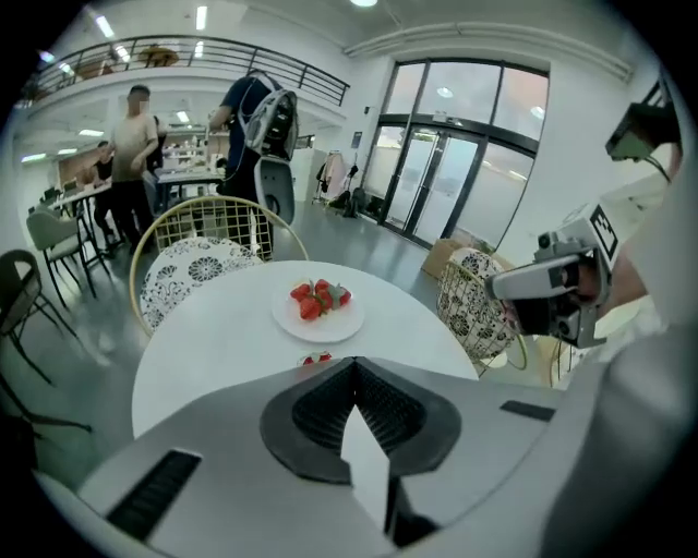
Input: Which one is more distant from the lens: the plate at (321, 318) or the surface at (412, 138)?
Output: The surface at (412, 138)
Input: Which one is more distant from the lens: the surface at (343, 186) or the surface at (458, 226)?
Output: The surface at (343, 186)
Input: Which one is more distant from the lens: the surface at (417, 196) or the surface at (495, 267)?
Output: The surface at (417, 196)
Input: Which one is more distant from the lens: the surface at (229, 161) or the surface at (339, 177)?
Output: The surface at (339, 177)
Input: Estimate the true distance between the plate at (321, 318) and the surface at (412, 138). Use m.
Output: 4.32 metres
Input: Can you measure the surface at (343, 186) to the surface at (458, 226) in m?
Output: 2.68 metres
